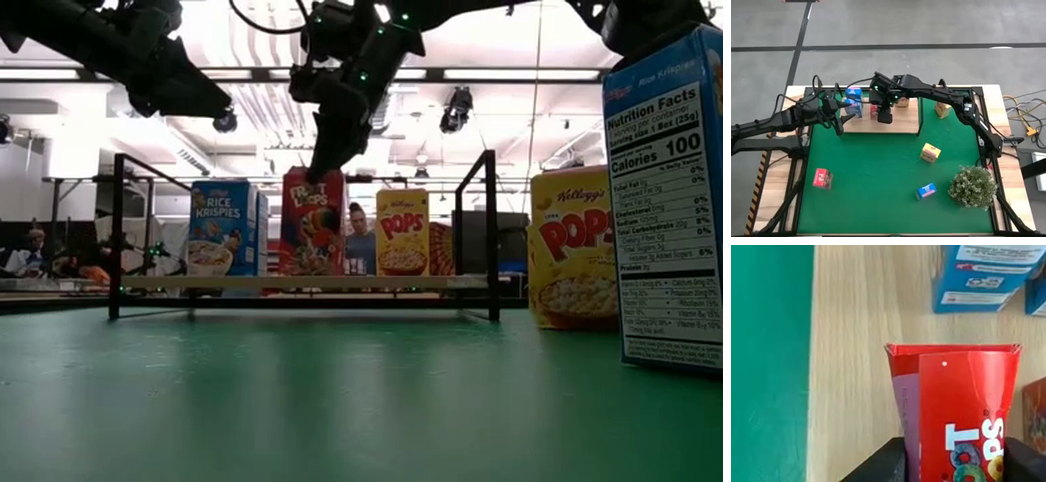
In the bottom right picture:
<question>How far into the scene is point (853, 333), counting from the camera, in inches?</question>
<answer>9.3 inches</answer>
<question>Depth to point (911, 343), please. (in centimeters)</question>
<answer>23.4 centimeters</answer>
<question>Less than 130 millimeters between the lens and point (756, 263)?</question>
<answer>No</answer>
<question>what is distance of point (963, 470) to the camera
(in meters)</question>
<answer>0.088 meters</answer>
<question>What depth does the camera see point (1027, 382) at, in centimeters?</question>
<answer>22.8 centimeters</answer>
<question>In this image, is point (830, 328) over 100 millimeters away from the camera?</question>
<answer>Yes</answer>
